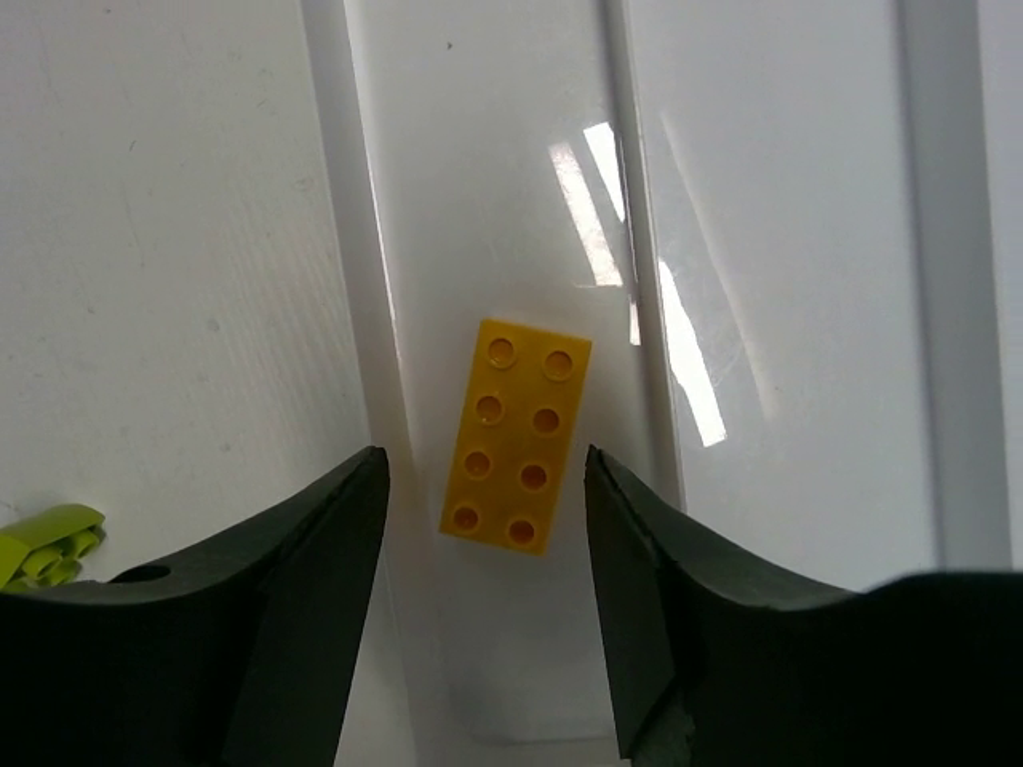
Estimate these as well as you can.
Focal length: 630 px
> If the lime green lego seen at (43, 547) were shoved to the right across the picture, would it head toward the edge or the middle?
the middle
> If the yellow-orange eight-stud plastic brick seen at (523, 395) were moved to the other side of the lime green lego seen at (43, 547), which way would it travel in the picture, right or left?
left
